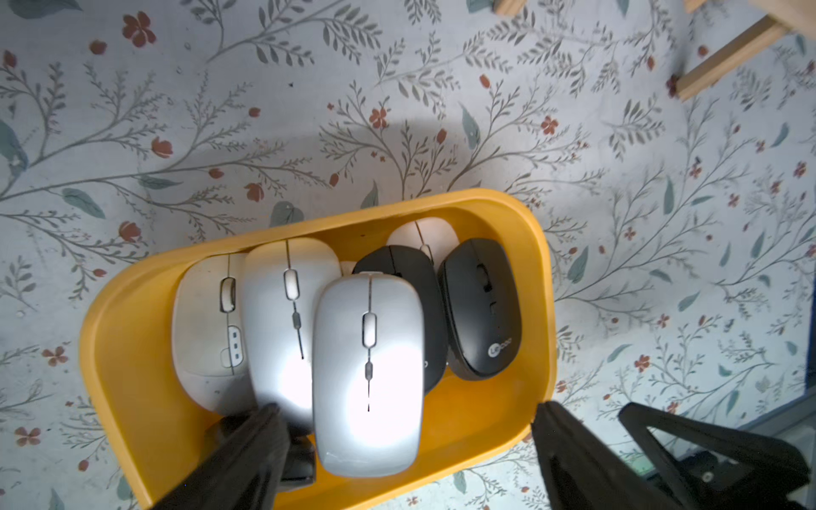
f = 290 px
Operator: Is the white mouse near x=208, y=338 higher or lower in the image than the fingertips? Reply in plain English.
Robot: In the image, the white mouse near x=208, y=338 appears higher than the fingertips.
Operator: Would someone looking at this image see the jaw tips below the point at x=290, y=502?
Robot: No.
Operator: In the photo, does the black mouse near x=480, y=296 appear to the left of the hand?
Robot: No.
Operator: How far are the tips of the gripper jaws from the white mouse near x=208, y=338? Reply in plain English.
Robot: The straight-line distance between the gripper tips and the white mouse near x=208, y=338 is 0.125 m.
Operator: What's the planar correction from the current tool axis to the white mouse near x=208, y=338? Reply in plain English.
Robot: To line the gripper up with the white mouse near x=208, y=338 in its own frame, it should move 0.109 m left and 0.021 m down.
